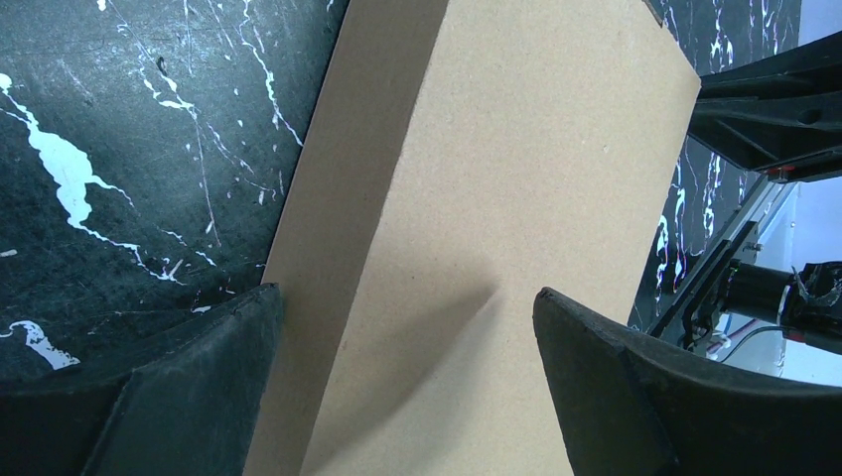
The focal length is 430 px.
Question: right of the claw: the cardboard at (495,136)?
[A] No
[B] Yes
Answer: [B] Yes

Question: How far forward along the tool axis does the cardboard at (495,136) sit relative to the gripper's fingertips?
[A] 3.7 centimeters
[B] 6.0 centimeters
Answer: [A] 3.7 centimeters

